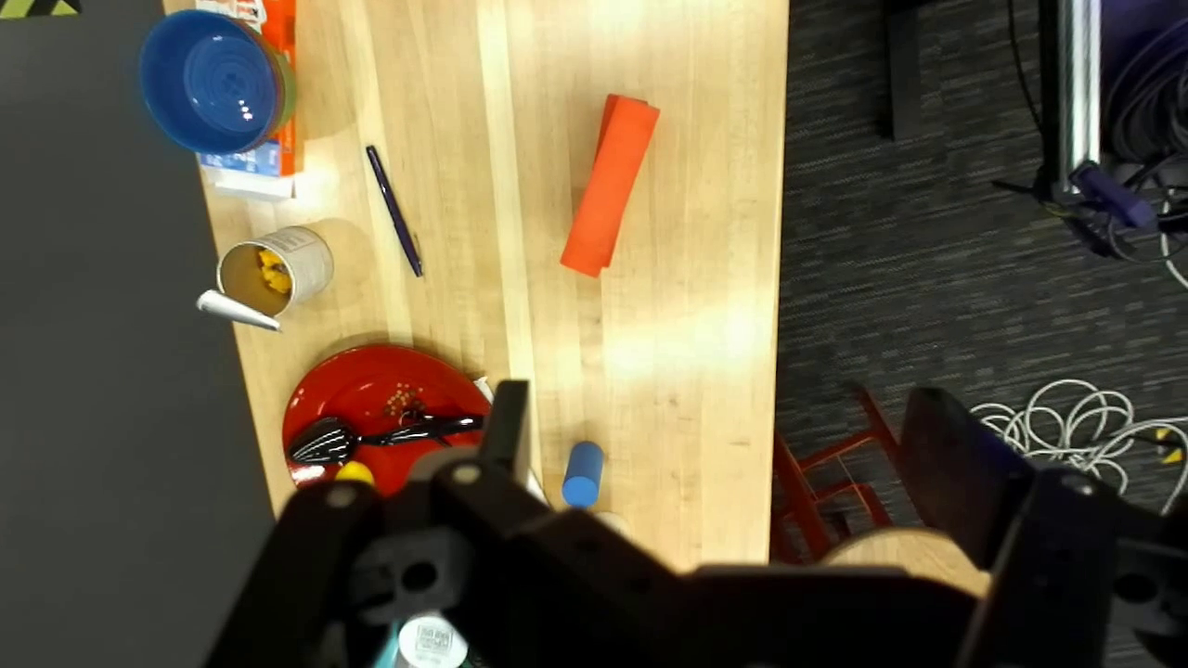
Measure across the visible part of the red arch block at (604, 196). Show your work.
Actual size ≈ 15.1 cm
Edges: (580, 273), (635, 99)
Size in the image = sqrt((635 - 580)^2 + (273 - 99)^2) = 182 px
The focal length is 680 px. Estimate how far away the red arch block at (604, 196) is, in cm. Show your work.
Depth = focal length * actual size / size in the image = 680 * 15.1 / 182 = 56.4 cm
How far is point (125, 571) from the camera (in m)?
2.184
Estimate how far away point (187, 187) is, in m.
1.773
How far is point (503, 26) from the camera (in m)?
0.645
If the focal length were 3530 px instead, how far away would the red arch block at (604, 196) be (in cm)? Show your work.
Depth = focal length * actual size / size in the image = 3530 * 15.1 / 182 = 292.9 cm
